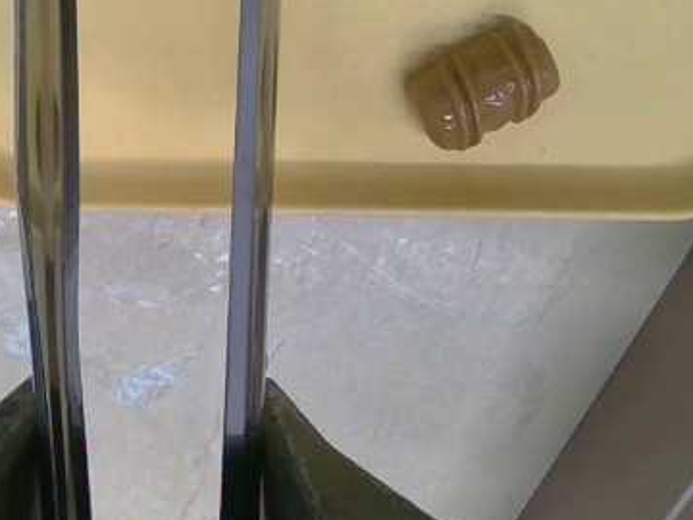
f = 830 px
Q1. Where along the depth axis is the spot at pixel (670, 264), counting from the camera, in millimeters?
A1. about 264 mm

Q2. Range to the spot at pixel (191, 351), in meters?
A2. about 0.250 m

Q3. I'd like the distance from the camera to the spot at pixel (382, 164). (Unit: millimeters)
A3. about 212 mm

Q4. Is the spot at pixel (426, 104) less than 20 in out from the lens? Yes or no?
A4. yes

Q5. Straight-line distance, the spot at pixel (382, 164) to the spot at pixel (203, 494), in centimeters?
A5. about 13.4 cm

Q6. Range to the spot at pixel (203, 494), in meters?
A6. about 0.278 m

